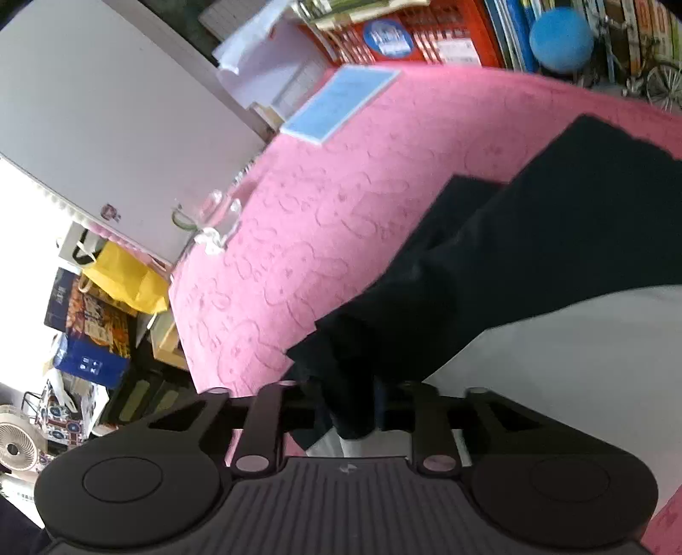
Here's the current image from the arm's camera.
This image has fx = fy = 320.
For this image, determine the depth of the spot at pixel <324, 104>.
~50 cm.
Checking: how far is the spot at pixel <269, 227> from my camera right now?
~43 cm.
Need depth of the spot at pixel <109, 386> from the camera.
~87 cm.
